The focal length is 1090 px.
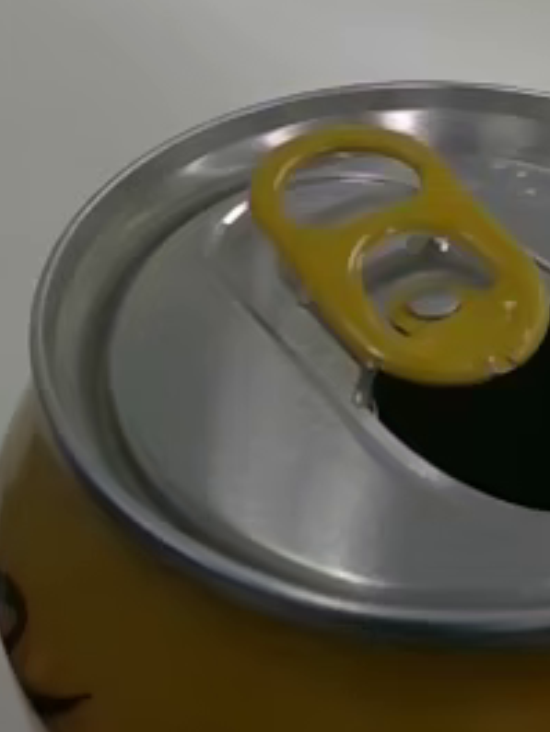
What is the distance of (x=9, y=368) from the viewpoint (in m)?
0.25

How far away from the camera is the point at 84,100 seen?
0.35 m

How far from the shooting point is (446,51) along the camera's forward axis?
14.64 inches

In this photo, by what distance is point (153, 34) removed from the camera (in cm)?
38.6

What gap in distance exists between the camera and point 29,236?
0.29 metres

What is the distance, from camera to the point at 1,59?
373 millimetres

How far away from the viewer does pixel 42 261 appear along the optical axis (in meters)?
0.28

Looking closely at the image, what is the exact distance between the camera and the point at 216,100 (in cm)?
34.5

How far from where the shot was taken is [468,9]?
0.40m
